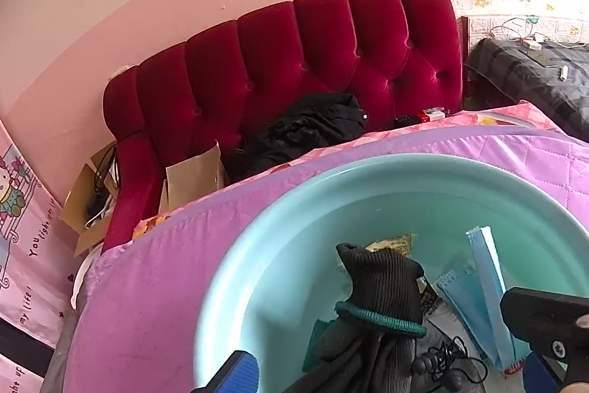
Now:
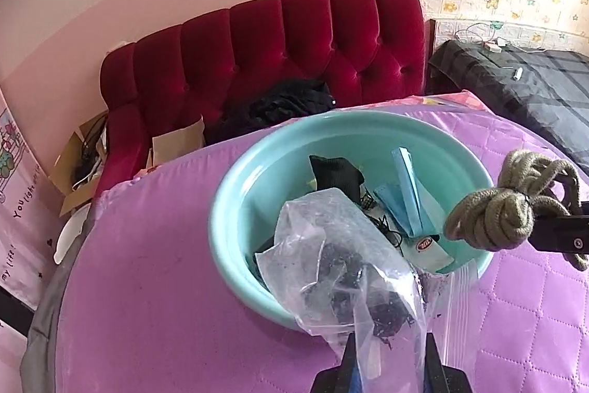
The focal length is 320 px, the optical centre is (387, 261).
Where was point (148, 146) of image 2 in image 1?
[162, 177]
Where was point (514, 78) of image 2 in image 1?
[561, 78]
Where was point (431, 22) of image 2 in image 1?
[463, 20]
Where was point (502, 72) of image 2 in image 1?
[548, 72]
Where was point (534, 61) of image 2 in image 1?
[577, 57]
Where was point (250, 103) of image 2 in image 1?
[269, 125]
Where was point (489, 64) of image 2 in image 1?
[532, 64]
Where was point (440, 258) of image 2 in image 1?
hidden
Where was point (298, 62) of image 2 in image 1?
[320, 73]
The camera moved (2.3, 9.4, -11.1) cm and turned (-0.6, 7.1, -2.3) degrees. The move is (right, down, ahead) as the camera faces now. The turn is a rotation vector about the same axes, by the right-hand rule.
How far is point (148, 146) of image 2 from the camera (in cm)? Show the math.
Match in image 1: (162, 177)
Lens distortion: too large to triangulate
Depth by eye ~ 83.7 cm
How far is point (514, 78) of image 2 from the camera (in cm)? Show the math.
Match in image 1: (561, 78)
Lens distortion: too large to triangulate
Depth by eye ~ 104.6 cm
